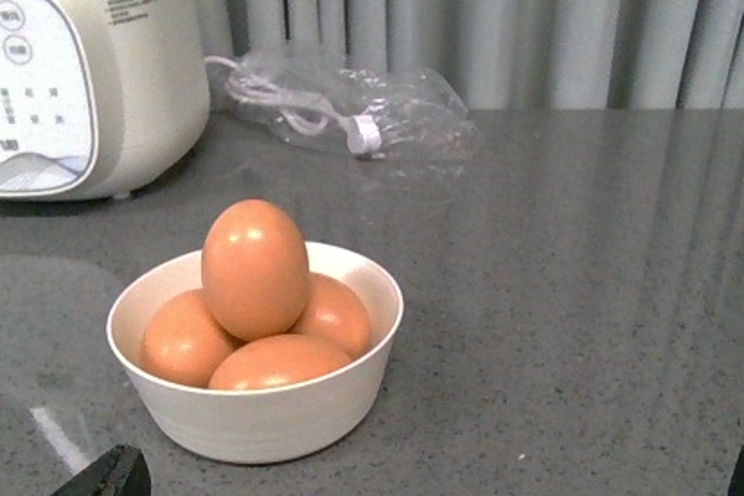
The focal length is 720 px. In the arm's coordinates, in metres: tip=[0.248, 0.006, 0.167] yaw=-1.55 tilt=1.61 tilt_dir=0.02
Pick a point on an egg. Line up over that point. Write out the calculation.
Egg: pixel (254, 268)
Spot straight below the gripper: below the image
Offset right in the image ~ -0.053 m
Offset up in the image ~ 0.165 m
Image right, in the arm's axes = (cos(yaw), sin(yaw)) = (cos(-1.55), sin(-1.55)) = (0.021, -1.000)
Image up, in the arm's axes = (-sin(yaw), cos(yaw)) = (1.000, 0.021)
Move = offset right * image right + offset up * image up = -0.053 * (0.021, -1.000) + 0.165 * (1.000, 0.021) = (0.164, 0.056) m
Goal = tip + move = (0.248, 0.006) + (0.164, 0.056) = (0.412, 0.062) m
Distance to move = sqrt(0.164**2 + 0.056**2) = 0.173 m
Lined up to begin with (within 0.02 m)? 0.173 >= 0.02, so no
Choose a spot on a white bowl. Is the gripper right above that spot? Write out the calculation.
White bowl: pixel (261, 421)
Spot straight below the gripper: below the image
Offset right in the image ~ -0.048 m
Offset up in the image ~ 0.125 m
Image right, in the arm's axes = (cos(yaw), sin(yaw)) = (cos(-1.55), sin(-1.55)) = (0.021, -1.000)
Image up, in the arm's axes = (-sin(yaw), cos(yaw)) = (1.000, 0.021)
Move = offset right * image right + offset up * image up = -0.048 * (0.021, -1.000) + 0.125 * (1.000, 0.021) = (0.124, 0.051) m
Goal = tip + move = (0.248, 0.006) + (0.124, 0.051) = (0.372, 0.057) m
Distance to move = sqrt(0.124**2 + 0.051**2) = 0.134 m
Lined up (within 0.02 m)? 0.134 >= 0.02, so no
